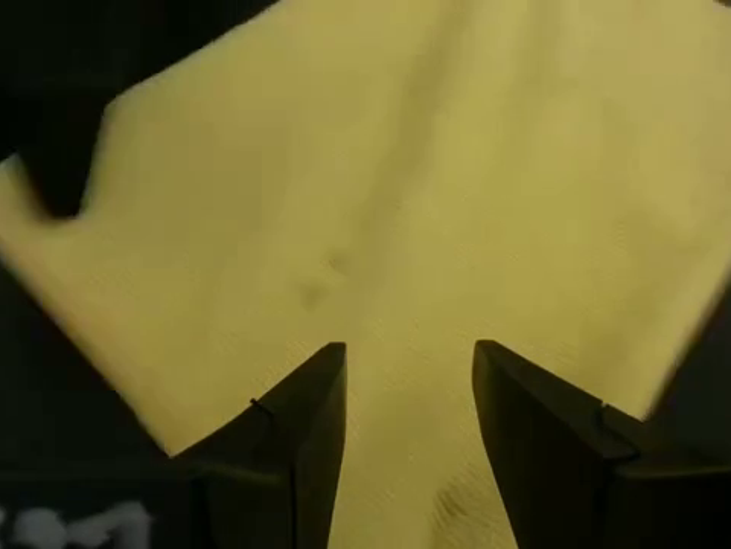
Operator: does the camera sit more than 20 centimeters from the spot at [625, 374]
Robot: No.
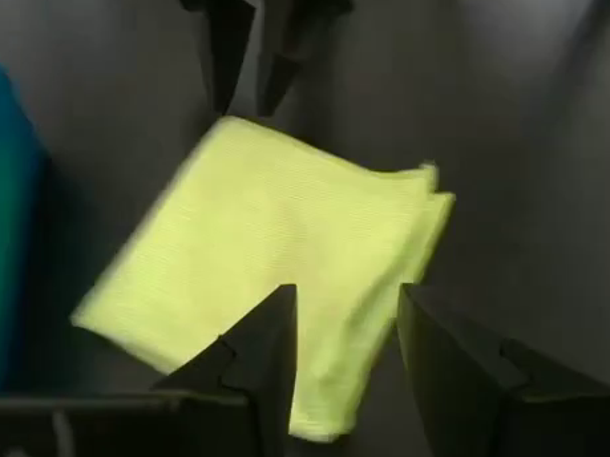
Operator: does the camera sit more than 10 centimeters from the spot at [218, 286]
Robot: Yes.
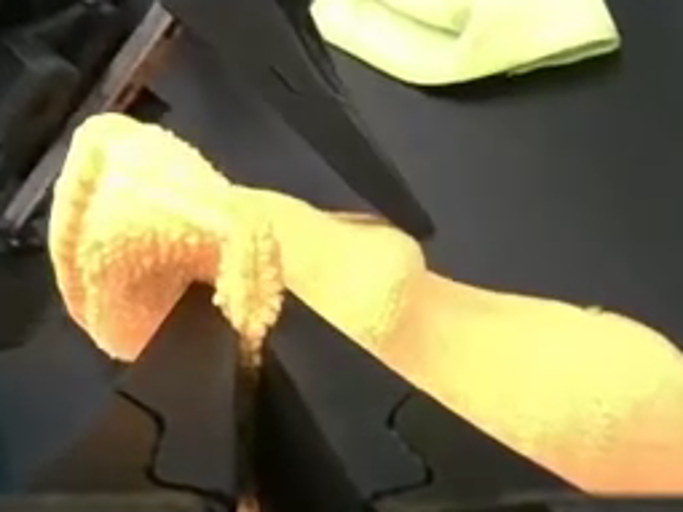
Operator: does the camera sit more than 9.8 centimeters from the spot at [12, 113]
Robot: Yes.
